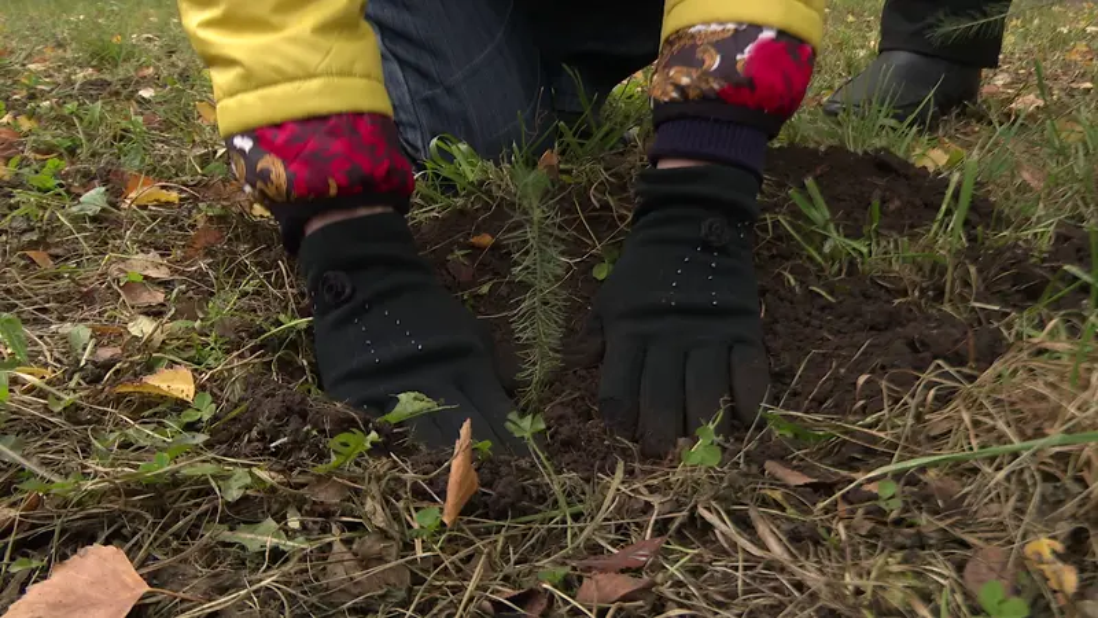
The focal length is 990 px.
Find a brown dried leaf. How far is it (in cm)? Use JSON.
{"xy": [460, 477], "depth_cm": 57.5}
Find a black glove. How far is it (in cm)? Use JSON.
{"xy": [682, 309], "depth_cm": 70.9}
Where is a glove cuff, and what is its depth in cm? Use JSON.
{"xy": [323, 168], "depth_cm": 69.5}
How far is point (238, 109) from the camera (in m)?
0.71
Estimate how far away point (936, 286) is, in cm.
72.8
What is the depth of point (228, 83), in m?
0.71
